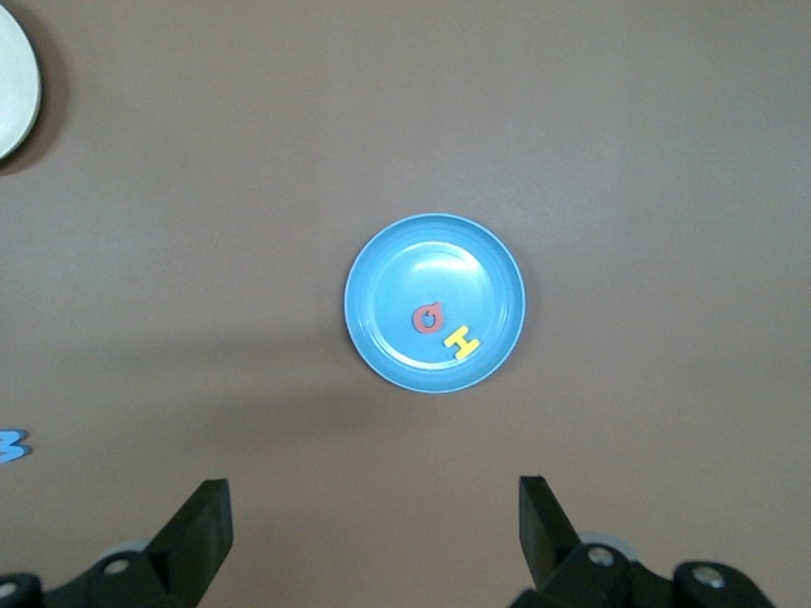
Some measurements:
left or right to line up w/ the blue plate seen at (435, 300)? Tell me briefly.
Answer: My answer: right.
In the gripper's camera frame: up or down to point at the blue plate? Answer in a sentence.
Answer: Head up to aim at the blue plate.
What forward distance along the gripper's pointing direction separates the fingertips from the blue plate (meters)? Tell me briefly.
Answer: 0.393 meters ahead.
